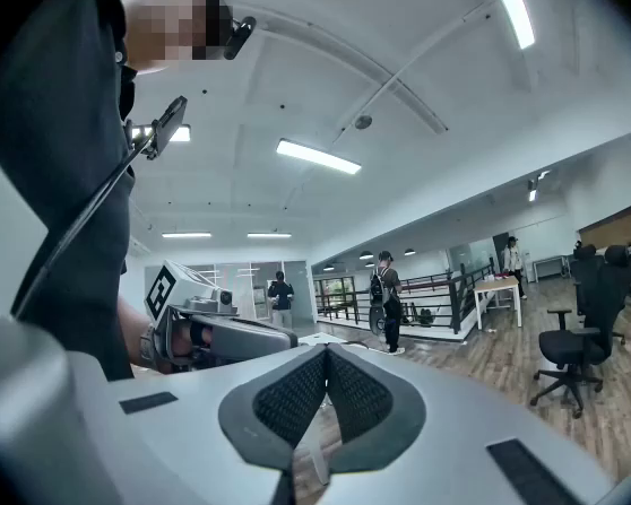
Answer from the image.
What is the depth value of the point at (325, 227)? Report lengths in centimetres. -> around 530.2 centimetres
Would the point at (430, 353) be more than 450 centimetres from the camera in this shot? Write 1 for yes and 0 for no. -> 0
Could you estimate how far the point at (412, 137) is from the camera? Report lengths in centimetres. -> around 241.8 centimetres
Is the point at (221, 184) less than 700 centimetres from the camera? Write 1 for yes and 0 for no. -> 1
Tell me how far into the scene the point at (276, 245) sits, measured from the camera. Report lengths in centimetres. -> around 536.7 centimetres
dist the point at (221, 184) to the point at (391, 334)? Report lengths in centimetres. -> around 430.8 centimetres
